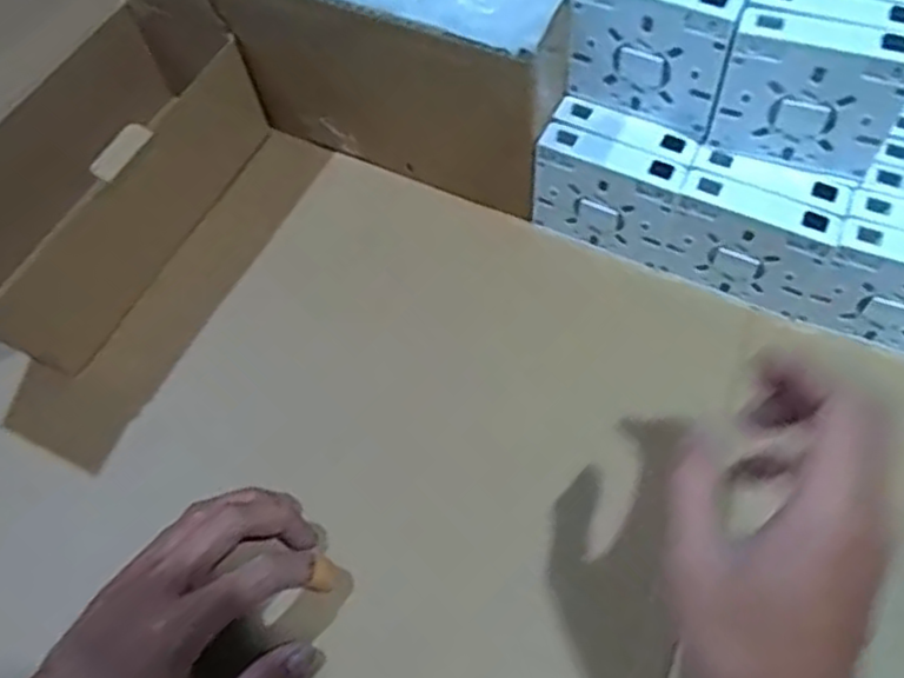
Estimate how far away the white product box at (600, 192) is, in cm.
49.8
